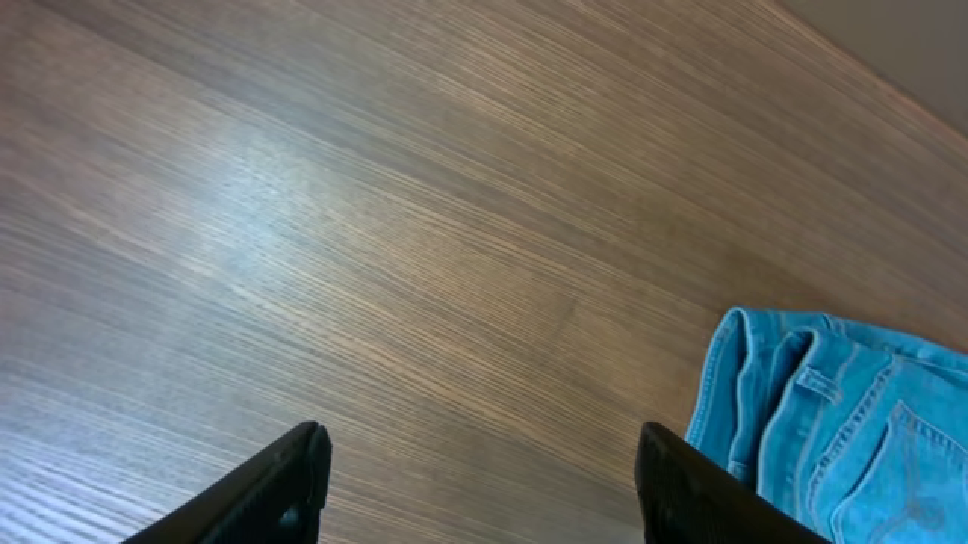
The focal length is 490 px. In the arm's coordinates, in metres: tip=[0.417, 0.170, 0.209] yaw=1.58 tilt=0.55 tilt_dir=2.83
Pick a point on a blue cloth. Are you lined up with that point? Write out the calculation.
Blue cloth: at (828, 422)
Spot straight below the gripper: (418, 346)
Offset right in the image ≈ 0.297 m
Offset up in the image ≈ -0.058 m
Image right, in the arm's axes = (cos(yaw), sin(yaw)) = (cos(1.58), sin(1.58)) = (-0.009, 1.000)
Image up, in the arm's axes = (-sin(yaw), cos(yaw)) = (-1.000, -0.009)
Move = offset right * image right + offset up * image up = 0.297 * (-0.009, 1.000) + (-0.058) * (-1.000, -0.009) = (0.055, 0.298) m
Goal = tip + move = (0.417, 0.170) + (0.055, 0.298) = (0.472, 0.468) m
Length of the move = sqrt(0.055^2 + 0.298^2) = 0.303 m
Lined up (within 0.02 m)? 0.303 >= 0.02, so no
